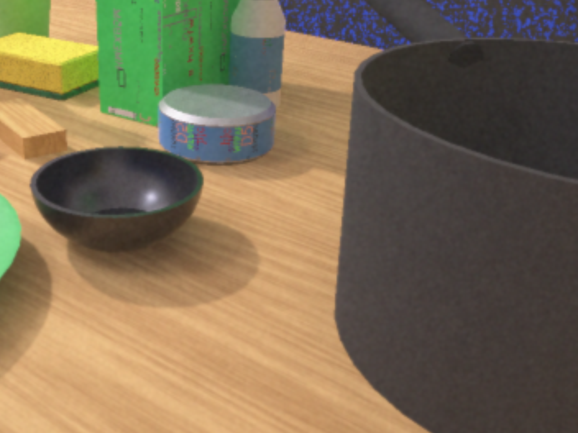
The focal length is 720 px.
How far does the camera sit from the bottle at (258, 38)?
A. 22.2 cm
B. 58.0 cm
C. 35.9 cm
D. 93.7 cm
B
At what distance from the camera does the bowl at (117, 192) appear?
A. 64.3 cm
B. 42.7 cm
B
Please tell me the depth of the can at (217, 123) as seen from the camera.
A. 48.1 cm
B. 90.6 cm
A
